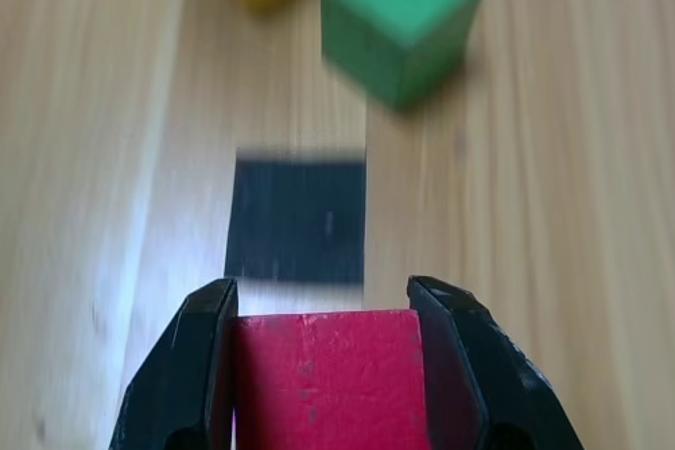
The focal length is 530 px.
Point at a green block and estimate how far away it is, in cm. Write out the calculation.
Position in the image: (399, 10)
Edge pixels: (322, 30), (468, 30)
Size in the image = 468 - 322 = 146 px
Physical size ≈ 5.2 cm
Distance = focal length × physical size / size in the image = 530 × 5.2 / 146 = 18.9 cm
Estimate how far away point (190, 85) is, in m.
0.216
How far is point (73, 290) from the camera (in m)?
0.190
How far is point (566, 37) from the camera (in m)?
0.210
